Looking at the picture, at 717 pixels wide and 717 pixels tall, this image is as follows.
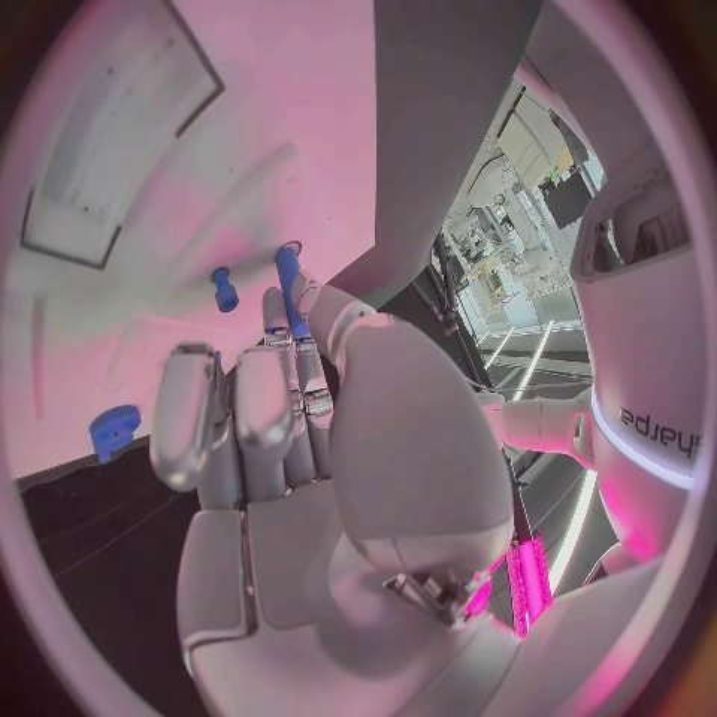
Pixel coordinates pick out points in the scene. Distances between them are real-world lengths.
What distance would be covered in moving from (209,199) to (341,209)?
0.10 metres

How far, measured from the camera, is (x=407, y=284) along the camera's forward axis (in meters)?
0.60

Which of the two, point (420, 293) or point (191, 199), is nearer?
point (191, 199)

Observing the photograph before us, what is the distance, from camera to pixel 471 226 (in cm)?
254.4

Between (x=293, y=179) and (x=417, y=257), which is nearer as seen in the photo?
(x=293, y=179)

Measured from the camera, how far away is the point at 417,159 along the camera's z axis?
139mm

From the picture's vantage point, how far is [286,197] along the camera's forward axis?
0.10 m

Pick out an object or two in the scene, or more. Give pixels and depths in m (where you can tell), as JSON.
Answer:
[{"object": "long blue peg", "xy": [287, 284]}, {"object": "short blue pin", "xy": [223, 287], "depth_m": 0.102}]

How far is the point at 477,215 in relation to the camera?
2.47m

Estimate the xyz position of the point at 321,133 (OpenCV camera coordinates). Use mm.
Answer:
(-15, -93, 80)

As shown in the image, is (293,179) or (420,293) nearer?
(293,179)

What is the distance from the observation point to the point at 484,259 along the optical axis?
255.2 cm

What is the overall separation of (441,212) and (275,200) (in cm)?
28.3

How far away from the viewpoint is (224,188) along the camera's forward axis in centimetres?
7.0

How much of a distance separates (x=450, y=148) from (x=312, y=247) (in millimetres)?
161

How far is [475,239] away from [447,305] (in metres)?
2.83

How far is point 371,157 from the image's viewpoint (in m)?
0.11

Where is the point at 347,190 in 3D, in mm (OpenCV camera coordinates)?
(-3, -98, 129)
